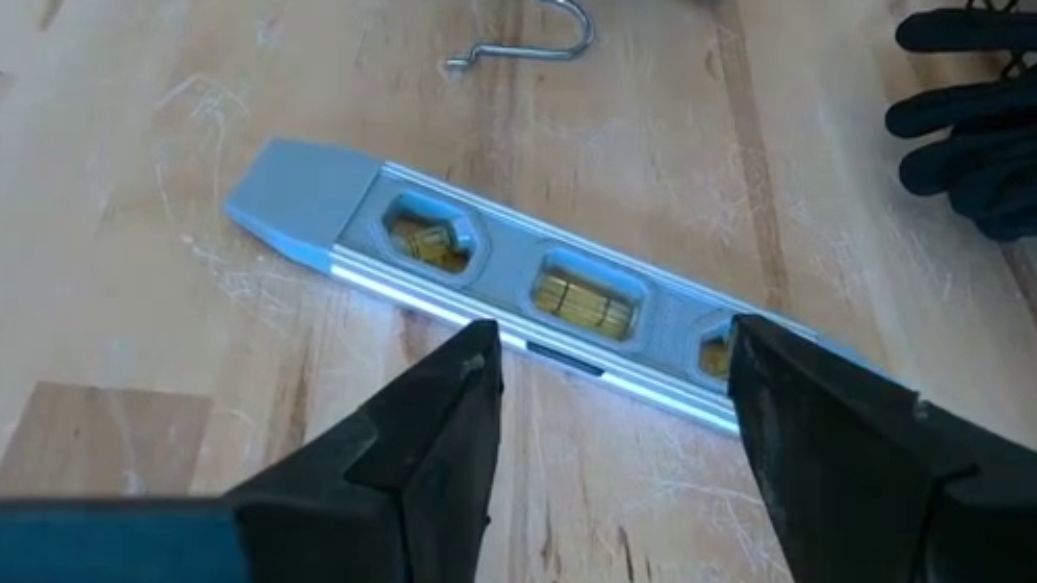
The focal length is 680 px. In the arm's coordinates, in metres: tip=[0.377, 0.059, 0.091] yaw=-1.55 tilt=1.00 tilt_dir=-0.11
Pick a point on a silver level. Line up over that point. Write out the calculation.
Silver level: pixel (359, 217)
Going straight down, the gripper lands at: (513, 503)
Gap right in the picture ≈ -0.054 m
Gap up in the picture ≈ 0.076 m
Picture right, in the arm's axes = (cos(yaw), sin(yaw)) = (cos(-1.55), sin(-1.55)) = (0.021, -1.000)
Picture up, in the arm's axes = (-sin(yaw), cos(yaw)) = (1.000, 0.021)
Move = gap right × picture right + gap up × picture up = -0.054 × (0.021, -1.000) + 0.076 × (1.000, 0.021) = (0.075, 0.056) m
New position = tip + move = (0.377, 0.059) + (0.075, 0.056) = (0.452, 0.115) m
Length of the move = √(0.075² + 0.056²) = 0.094 m
Lined up already (within 0.02 m)? 0.094 ≥ 0.02, so no
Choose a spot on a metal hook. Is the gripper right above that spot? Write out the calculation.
Metal hook: pixel (484, 51)
Going straight down, the gripper lands at: (513, 503)
Gap right in the picture ≈ -0.020 m
Gap up in the picture ≈ 0.175 m
Picture right, in the arm's axes = (cos(yaw), sin(yaw)) = (cos(-1.55), sin(-1.55)) = (0.021, -1.000)
Picture up, in the arm's axes = (-sin(yaw), cos(yaw)) = (1.000, 0.021)
Move = gap right × picture right + gap up × picture up = -0.020 × (0.021, -1.000) + 0.175 × (1.000, 0.021) = (0.175, 0.024) m
New position = tip + move = (0.377, 0.059) + (0.175, 0.024) = (0.552, 0.083) m
Length of the move = √(0.175² + 0.024²) = 0.177 m
Lined up (within 0.02 m)? 0.177 ≥ 0.02, so no
